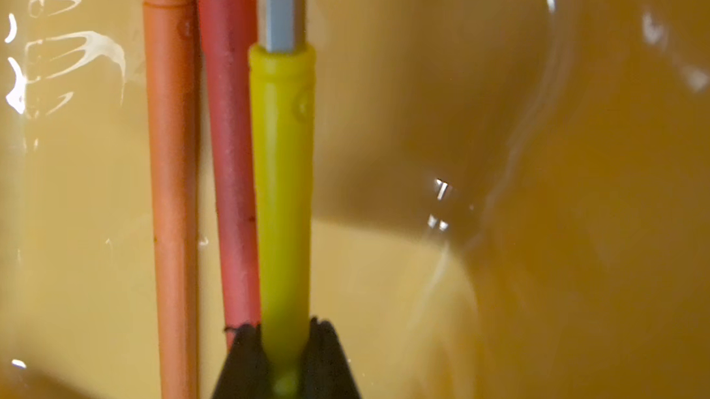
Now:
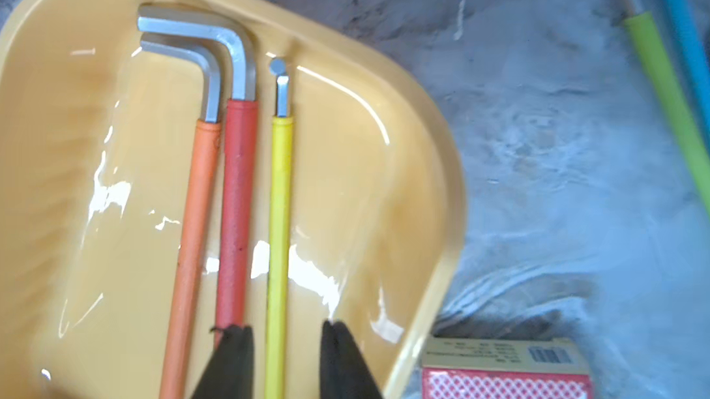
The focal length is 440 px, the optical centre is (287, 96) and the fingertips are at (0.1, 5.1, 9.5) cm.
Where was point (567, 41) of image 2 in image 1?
out of view
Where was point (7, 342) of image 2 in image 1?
out of view
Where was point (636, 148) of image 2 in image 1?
out of view
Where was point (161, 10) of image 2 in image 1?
out of view
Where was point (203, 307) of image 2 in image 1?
[206, 290]
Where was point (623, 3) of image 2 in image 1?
out of view
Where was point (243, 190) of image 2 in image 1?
[241, 120]
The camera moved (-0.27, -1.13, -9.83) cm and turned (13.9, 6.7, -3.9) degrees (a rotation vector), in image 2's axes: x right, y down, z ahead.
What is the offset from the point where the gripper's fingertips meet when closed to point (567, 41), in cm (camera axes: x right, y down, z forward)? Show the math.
In image 1: out of view, so can't triangulate
Depth ≈ 17.9 cm
Right of the camera = (x - centre x) × depth / focal length = (567 - 287) × 17.9 / 440 = 11.4 cm
Down from the camera = (y - centre y) × depth / focal length = (41 - 96) × 17.9 / 440 = -2.2 cm
Offset = (right, down, depth) - fingertips = (11.4, -2.2, 17.9) - (0.1, 5.1, 9.5) = (11.3, -7.3, 8.4) cm
If I closed now, would that point be between the fingertips? no
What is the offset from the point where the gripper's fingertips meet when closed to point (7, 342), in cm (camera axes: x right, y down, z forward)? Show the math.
In image 1: out of view, so can't triangulate
Depth ≈ 20.3 cm
Right of the camera ≈ -13.0 cm
Down from the camera ≈ 10.6 cm
Offset = (right, down, depth) - fingertips = (-13.0, 10.6, 20.3) - (0.1, 5.1, 9.5) = (-13.1, 5.5, 10.8) cm
If I closed now, would that point be between the fingertips? no
